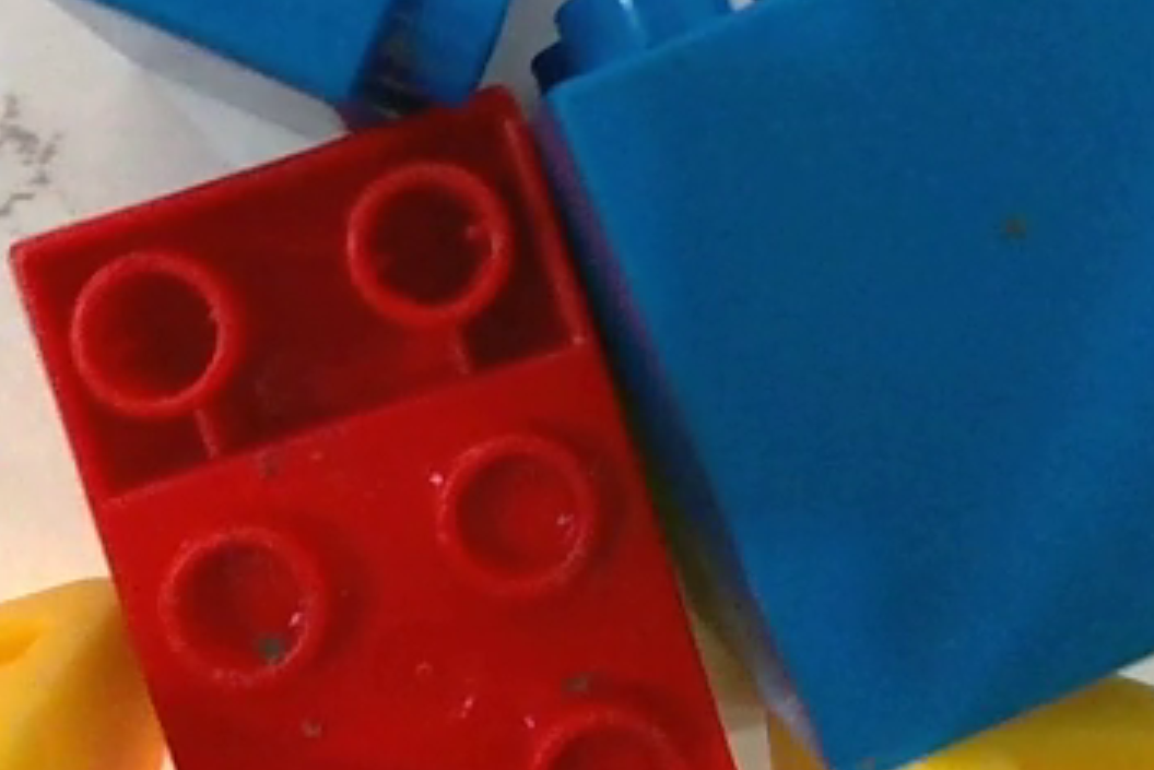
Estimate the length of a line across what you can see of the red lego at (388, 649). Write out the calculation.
Actual size: about 3.0 cm
Opposite edges: (161, 723), (666, 560)
Size in pixels = sqrt((666 - 161)^2 + (723 - 560)^2) = 531 px
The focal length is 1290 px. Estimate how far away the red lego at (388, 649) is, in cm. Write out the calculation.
Depth = focal length * actual size / size in pixels = 1290 * 3.0 / 531 = 7.3 cm
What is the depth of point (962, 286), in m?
0.064
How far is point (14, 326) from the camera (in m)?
0.094
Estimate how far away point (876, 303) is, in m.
0.064
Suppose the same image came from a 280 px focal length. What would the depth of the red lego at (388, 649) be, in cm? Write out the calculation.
Depth = focal length * actual size / size in pixels = 280 * 3.0 / 531 = 1.6 cm
